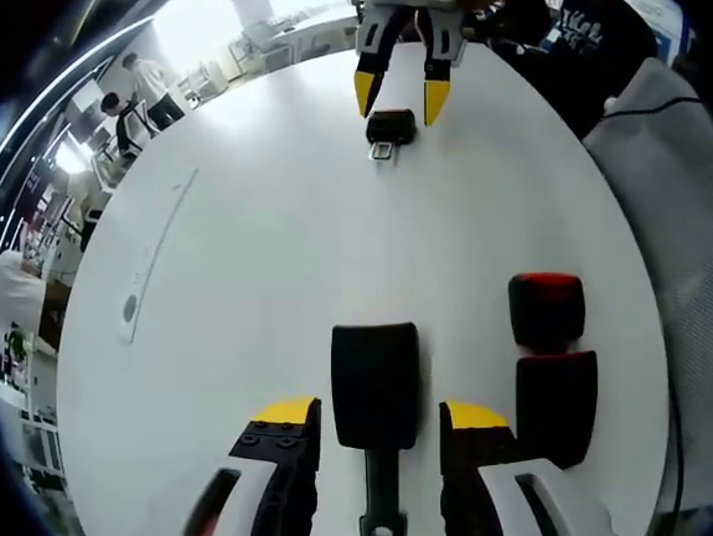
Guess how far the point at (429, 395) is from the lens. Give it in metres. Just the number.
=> 0.148
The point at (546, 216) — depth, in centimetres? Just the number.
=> 18.1
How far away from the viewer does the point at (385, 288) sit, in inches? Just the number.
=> 7.4
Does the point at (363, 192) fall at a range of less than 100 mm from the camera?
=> nope
